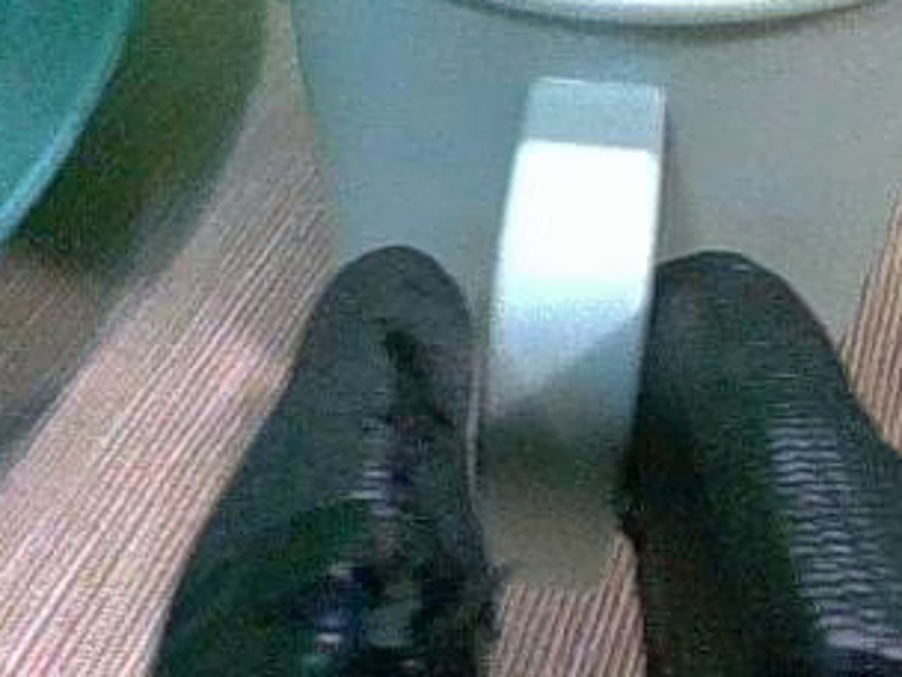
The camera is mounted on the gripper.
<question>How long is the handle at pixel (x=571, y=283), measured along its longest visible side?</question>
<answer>Approx. 41 mm</answer>
